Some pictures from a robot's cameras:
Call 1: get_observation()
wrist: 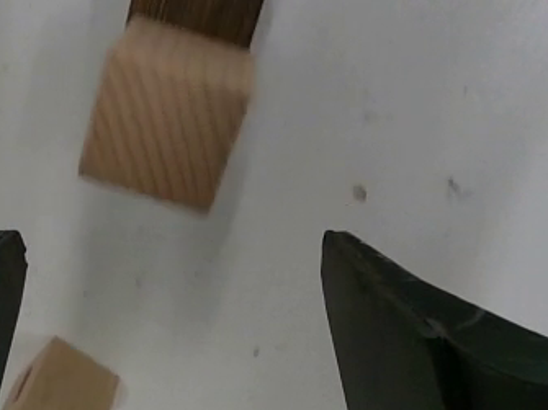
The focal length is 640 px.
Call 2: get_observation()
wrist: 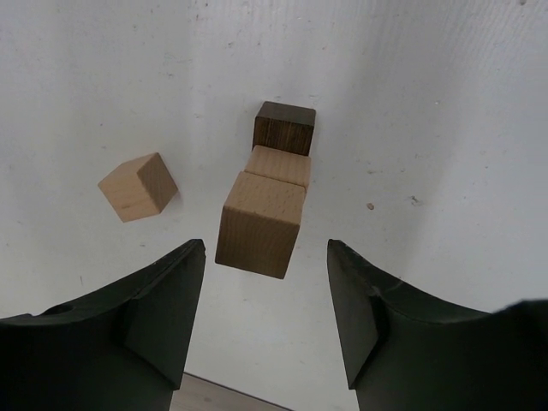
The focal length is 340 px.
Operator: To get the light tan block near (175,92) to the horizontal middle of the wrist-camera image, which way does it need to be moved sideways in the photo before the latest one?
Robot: Right
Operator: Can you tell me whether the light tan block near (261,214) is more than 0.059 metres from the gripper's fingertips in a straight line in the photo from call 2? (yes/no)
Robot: No
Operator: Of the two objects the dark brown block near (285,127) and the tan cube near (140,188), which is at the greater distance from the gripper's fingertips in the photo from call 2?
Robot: The tan cube
